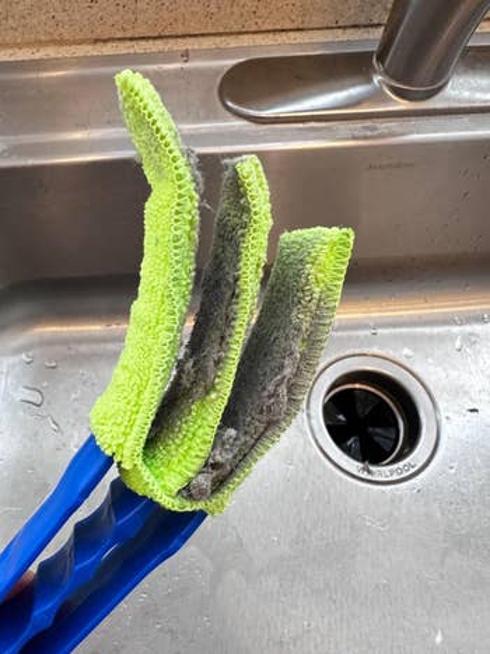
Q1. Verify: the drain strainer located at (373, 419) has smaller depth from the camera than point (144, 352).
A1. No.

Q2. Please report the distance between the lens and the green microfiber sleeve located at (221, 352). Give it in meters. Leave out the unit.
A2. 0.507

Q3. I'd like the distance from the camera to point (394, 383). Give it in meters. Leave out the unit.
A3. 0.913

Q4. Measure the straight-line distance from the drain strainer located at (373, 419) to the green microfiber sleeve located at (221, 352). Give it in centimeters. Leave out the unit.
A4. 40.8

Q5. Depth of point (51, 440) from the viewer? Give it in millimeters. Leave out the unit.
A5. 868

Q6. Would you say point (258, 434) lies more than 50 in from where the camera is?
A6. No.

